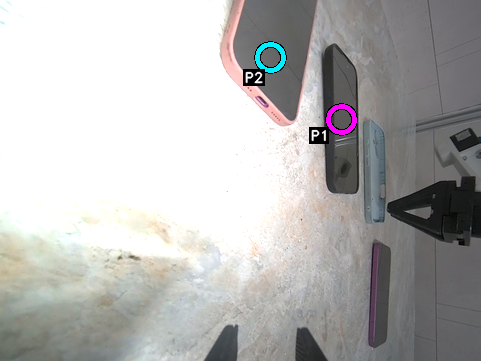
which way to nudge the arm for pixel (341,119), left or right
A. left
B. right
B.
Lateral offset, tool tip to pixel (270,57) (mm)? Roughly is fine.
Right: 5 mm.
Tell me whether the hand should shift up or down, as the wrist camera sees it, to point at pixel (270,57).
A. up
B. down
A.
